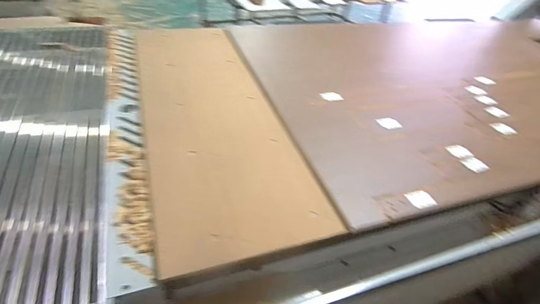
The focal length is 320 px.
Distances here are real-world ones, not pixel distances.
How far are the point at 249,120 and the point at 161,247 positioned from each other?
20.05 inches

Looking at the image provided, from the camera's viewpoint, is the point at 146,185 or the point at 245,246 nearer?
the point at 245,246

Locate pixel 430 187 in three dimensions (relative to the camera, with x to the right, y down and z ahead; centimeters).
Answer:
(42.6, 9.3, 84.8)

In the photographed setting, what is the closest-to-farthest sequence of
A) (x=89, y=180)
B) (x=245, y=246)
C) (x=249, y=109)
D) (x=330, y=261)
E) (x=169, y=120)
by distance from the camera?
1. (x=245, y=246)
2. (x=89, y=180)
3. (x=330, y=261)
4. (x=169, y=120)
5. (x=249, y=109)

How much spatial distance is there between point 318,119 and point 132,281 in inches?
29.20

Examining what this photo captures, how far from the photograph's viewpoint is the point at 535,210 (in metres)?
1.025

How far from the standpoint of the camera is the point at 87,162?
0.840 m

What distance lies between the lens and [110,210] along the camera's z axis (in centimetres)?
74.0

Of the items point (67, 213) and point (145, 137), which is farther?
point (145, 137)

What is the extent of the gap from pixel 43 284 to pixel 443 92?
1.464 metres

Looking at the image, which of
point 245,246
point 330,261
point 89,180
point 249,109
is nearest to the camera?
point 245,246

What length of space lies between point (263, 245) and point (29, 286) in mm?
447

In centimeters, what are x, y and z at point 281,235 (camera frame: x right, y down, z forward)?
(2.7, 19.1, 73.0)

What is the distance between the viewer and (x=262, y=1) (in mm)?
2646

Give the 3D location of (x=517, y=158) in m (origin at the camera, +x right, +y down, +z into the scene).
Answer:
(0.781, 0.022, 1.007)

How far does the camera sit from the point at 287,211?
78.8cm

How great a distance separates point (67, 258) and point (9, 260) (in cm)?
11.0

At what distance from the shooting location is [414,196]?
82.7 cm

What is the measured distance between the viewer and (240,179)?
867mm

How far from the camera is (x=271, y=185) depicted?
86.1 cm

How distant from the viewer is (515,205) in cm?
102.0

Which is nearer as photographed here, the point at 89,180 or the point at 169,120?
the point at 89,180

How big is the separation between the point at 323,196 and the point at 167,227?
38.4cm
